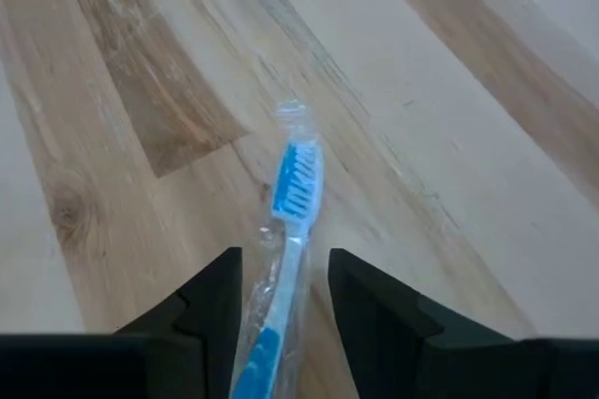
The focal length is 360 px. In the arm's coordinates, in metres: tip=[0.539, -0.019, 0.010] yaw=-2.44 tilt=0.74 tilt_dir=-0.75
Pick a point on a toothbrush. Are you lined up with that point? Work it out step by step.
Toothbrush: at (300, 181)
Spot straight below the gripper: (286, 270)
Gap right in the picture ≈ 0.006 m
Gap up in the picture ≈ 0.032 m
Picture right, in the arm's axes = (cos(yaw), sin(yaw)) = (cos(-2.44), sin(-2.44)) = (-0.764, -0.645)
Picture up, in the arm's axes = (-sin(yaw), cos(yaw)) = (0.645, -0.764)
Move = gap right × picture right + gap up × picture up = 0.006 × (-0.764, -0.645) + 0.032 × (0.645, -0.764) = (0.016, -0.028) m
Target = tip + move = (0.539, -0.019) + (0.016, -0.028) = (0.555, -0.047) m
Length of the move = √(0.016² + (-0.028)²) = 0.032 m
Lined up (within 0.02 m)? 0.032 ≥ 0.02, so no
